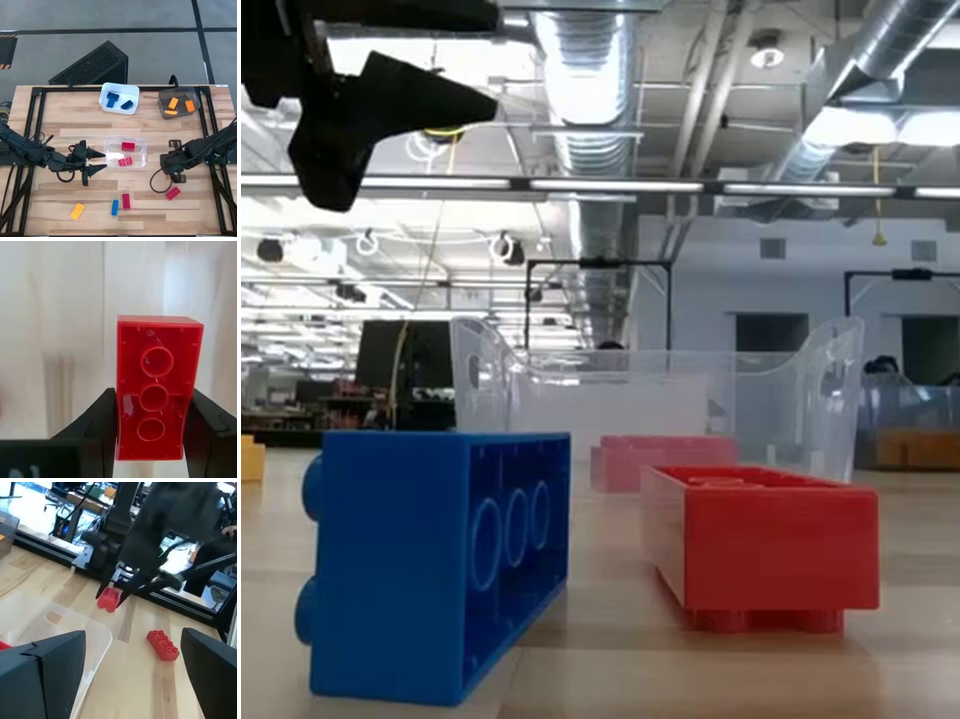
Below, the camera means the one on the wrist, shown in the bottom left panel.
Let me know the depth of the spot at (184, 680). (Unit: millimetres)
Approximately 411 millimetres
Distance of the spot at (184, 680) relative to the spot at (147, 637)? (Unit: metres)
Approximately 0.107 metres
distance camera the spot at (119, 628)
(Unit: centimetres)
Approximately 47.3 centimetres
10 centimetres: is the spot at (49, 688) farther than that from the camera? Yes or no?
No
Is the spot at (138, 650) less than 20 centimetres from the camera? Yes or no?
No
